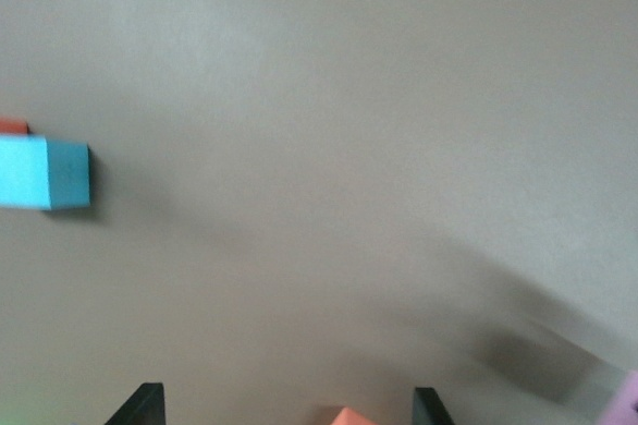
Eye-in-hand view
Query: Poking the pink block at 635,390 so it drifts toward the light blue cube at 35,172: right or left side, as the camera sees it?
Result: Right.
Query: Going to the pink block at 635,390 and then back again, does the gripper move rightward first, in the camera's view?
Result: Yes.
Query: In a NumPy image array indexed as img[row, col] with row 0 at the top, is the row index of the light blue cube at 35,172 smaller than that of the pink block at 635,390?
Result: Yes.
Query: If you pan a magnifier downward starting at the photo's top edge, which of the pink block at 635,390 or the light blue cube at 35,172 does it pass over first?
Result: The light blue cube.
